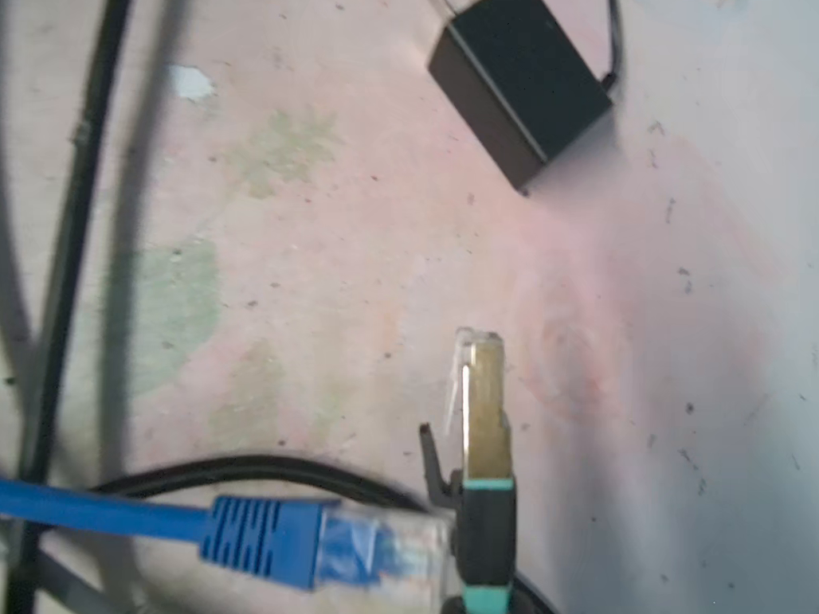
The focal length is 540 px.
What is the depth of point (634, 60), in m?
0.21
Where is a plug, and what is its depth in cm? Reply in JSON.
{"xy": [527, 96], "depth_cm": 16.2}
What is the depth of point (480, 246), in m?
0.18
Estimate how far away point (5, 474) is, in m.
0.13
